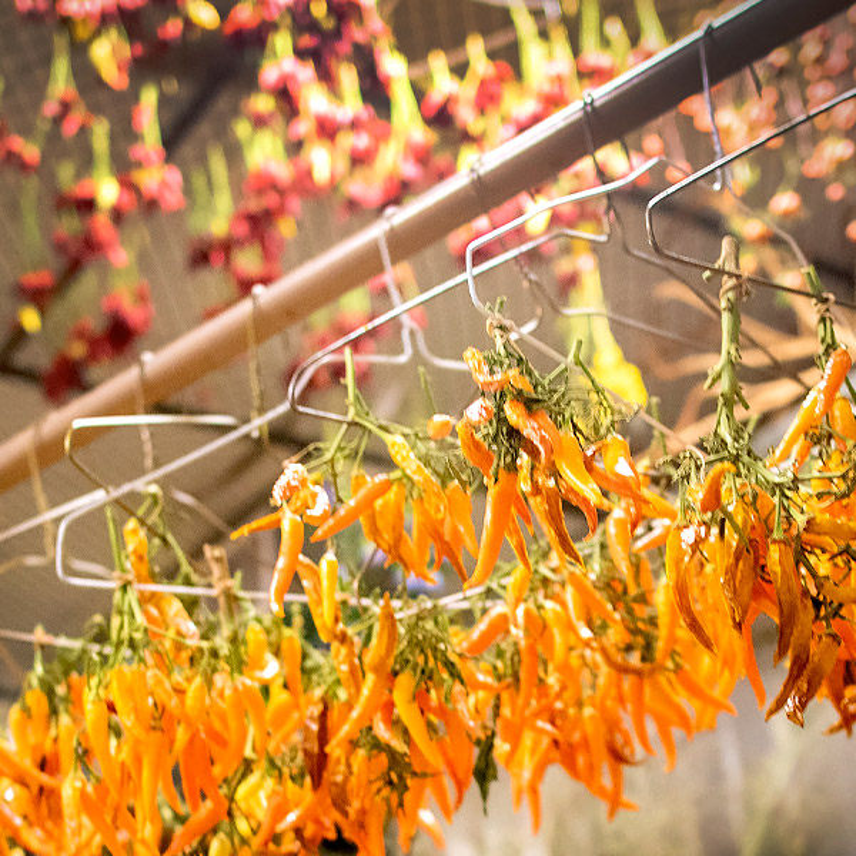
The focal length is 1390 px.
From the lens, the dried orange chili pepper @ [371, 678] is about 87.6 cm away.
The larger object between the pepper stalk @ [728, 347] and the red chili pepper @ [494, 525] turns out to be the pepper stalk.
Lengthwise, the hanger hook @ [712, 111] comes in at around 9.6 cm.
